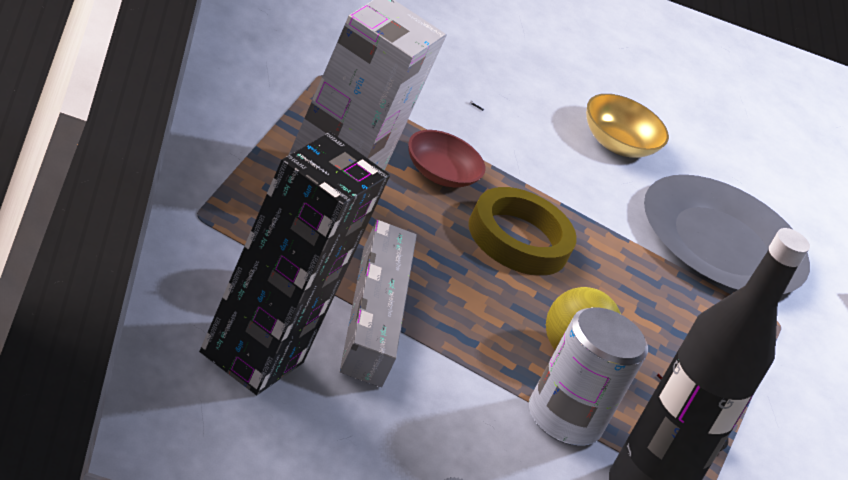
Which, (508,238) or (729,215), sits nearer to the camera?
(508,238)

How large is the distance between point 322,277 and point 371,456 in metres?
0.166

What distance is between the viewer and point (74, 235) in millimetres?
3582

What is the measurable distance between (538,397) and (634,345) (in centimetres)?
10.3

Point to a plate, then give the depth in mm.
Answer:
(716, 228), 2677 mm

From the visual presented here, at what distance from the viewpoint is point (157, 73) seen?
3971 mm

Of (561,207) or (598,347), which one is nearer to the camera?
(598,347)

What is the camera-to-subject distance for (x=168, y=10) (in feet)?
13.527

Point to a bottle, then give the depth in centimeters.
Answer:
(712, 375), 217.4 centimeters

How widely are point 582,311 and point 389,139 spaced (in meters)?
0.277

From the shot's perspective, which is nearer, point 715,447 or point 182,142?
point 715,447

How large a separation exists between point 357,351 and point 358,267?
16.5 centimetres

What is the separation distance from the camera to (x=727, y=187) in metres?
2.730

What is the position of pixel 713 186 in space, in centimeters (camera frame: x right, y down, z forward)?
(31.0, -5.7, 272.3)

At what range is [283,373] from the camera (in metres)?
2.223

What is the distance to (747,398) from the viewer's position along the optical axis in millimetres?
2198

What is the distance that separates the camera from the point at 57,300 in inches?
136.19

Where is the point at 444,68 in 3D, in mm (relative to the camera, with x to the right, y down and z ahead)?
(22, -185, 2734)

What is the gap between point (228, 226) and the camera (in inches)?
93.28
